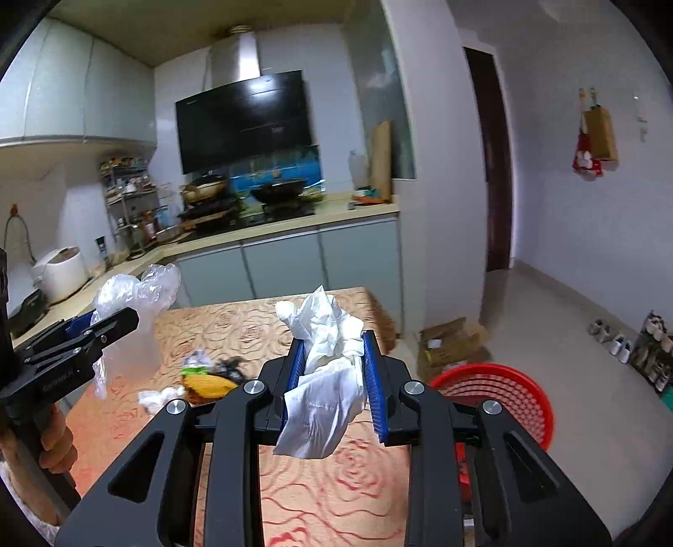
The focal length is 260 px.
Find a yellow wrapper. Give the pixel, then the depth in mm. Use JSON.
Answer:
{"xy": [210, 385], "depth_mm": 279}

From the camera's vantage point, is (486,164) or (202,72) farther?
(486,164)

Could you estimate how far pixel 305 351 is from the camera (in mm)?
110

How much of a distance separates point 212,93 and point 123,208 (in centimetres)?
89.1

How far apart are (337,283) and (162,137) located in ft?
5.17

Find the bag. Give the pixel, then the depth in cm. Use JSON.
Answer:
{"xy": [134, 295], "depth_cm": 15.6}

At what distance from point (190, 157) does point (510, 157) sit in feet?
8.16

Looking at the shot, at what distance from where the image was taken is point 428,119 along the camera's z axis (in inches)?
30.90

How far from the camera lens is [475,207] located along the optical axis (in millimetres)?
928

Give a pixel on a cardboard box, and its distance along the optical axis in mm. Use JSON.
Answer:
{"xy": [450, 345], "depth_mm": 1027}

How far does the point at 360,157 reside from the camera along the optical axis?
1.52 metres

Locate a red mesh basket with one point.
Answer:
[504, 396]

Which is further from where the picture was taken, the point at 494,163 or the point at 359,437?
the point at 494,163

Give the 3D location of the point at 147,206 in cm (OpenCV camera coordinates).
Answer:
(-121.7, -45.3, 132.3)

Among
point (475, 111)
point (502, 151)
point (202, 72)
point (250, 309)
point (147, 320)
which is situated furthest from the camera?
point (502, 151)

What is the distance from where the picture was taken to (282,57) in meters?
1.23

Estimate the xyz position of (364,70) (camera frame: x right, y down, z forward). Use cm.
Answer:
(17.0, -118.6, 113.9)

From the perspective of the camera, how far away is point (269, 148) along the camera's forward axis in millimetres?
1406

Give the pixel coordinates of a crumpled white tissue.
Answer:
(328, 370)

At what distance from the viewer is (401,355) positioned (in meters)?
1.33

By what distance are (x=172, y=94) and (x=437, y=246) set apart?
6.354 ft

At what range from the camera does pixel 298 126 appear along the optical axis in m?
1.37
